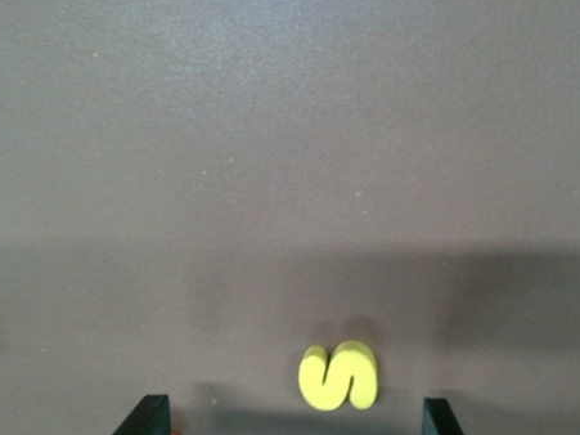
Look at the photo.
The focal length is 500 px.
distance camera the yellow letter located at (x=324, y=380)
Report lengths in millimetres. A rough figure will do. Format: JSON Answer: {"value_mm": 159}
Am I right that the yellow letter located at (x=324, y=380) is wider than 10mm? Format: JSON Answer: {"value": true}
